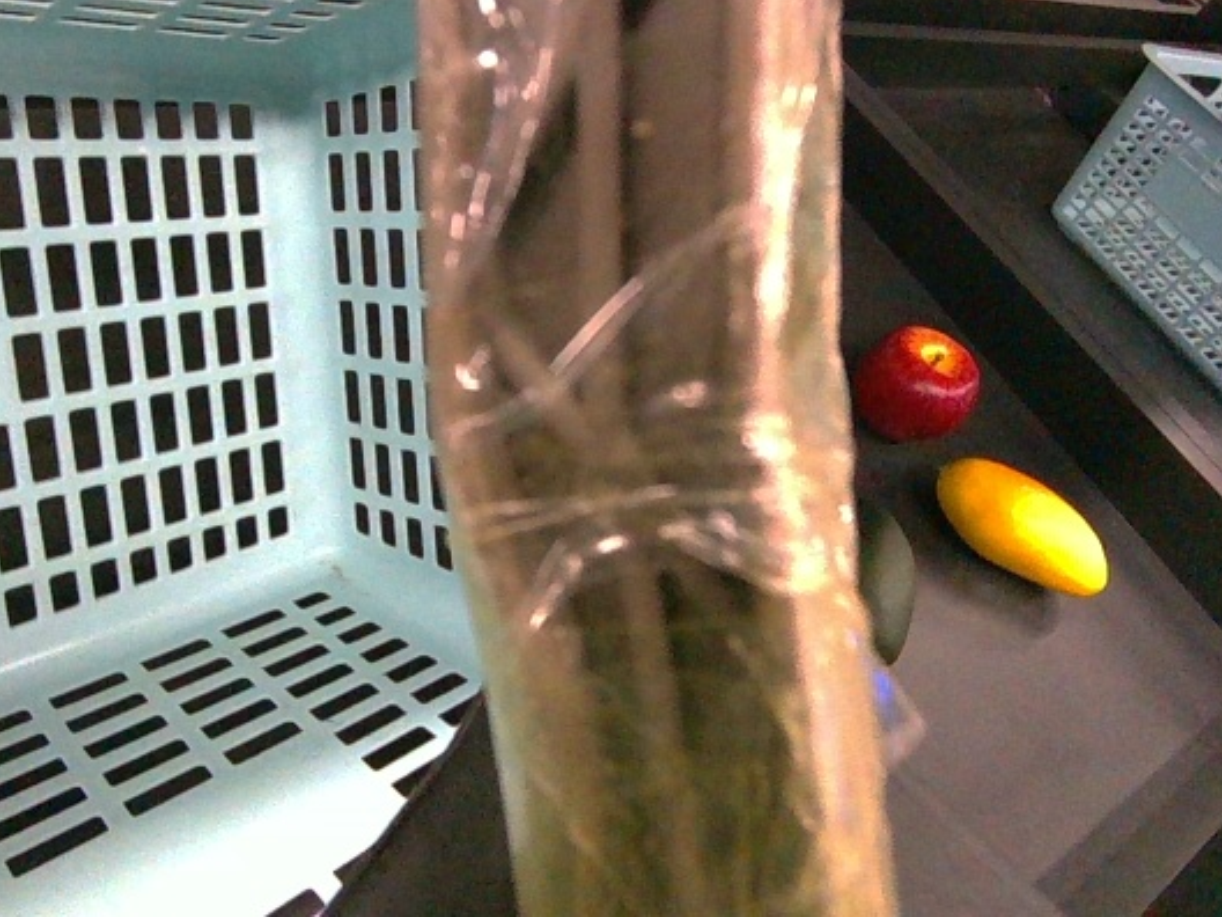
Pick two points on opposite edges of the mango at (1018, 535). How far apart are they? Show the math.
Actual span ~ 6.1 cm
Opposite edges: (1004, 566), (1044, 485)
Span in the image = sqrt((1044 - 1004)**2 + (566 - 485)**2) = 90 px
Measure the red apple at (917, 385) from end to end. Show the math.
Actual span ~ 8.7 cm
Opposite edges: (874, 429), (959, 343)
Span in the image = sqrt((959 - 874)**2 + (429 - 343)**2) = 121 px
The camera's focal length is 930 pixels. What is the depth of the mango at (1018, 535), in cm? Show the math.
Distance from the camera = focal length * actual span / span in the image = 930 * 6.1 / 90 = 63.0 cm
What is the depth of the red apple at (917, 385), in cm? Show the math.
Distance from the camera = focal length * actual span / span in the image = 930 * 8.7 / 121 = 66.9 cm
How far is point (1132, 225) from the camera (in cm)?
90.9
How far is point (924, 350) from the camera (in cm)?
66.0
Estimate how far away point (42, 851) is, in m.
0.232
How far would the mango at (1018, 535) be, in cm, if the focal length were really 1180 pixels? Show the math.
Distance from the camera = focal length * actual span / span in the image = 1180 * 6.1 / 90 = 80.0 cm
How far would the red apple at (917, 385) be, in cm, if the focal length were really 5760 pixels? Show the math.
Distance from the camera = focal length * actual span / span in the image = 5760 * 8.7 / 121 = 414.1 cm
